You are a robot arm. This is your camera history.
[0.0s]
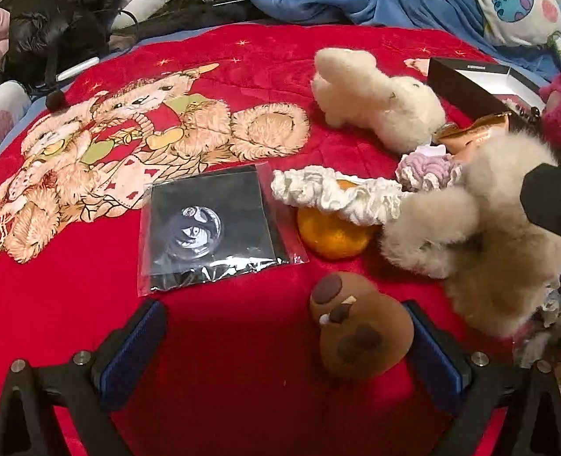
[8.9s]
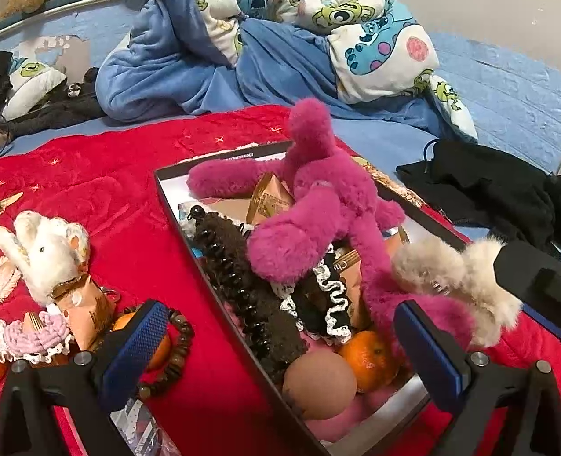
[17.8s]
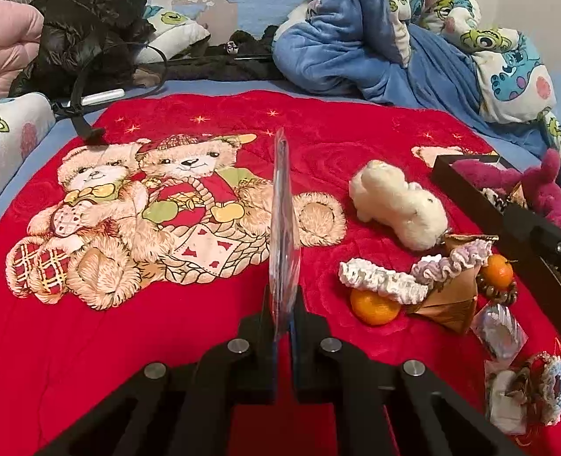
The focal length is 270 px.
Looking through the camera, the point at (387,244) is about 24.5 cm away.
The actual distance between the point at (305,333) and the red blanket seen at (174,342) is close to 10.5 cm.
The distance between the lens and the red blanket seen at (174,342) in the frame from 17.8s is 15.0 cm.
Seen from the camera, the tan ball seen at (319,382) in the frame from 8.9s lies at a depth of 10.5 cm.
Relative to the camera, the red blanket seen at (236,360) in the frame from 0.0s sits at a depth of 9.6 cm.
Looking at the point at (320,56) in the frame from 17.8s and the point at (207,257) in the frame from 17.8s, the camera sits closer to the point at (207,257) in the frame from 17.8s.
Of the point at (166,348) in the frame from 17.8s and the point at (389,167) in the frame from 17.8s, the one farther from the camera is the point at (389,167) in the frame from 17.8s.
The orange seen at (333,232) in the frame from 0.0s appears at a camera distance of 11.6 cm.
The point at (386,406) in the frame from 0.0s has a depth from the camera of 8.1 cm.
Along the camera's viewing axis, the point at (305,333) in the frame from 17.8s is 8.8 cm out.
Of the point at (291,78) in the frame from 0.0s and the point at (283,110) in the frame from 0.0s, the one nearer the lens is the point at (283,110) in the frame from 0.0s.
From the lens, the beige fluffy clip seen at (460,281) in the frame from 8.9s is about 12.1 cm away.
